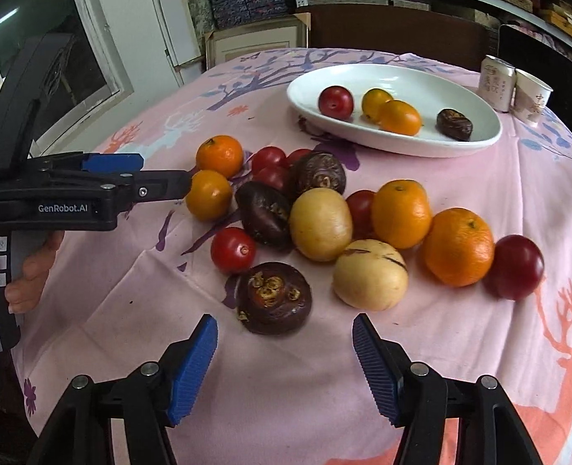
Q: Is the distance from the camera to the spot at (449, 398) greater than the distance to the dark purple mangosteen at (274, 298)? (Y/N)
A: N
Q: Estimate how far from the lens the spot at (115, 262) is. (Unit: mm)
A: 189 mm
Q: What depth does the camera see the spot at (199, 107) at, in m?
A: 0.379 m
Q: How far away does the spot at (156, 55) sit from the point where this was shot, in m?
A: 1.034 m
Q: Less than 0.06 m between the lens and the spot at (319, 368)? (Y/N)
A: N
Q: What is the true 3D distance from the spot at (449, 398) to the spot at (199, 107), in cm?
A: 46.2 cm
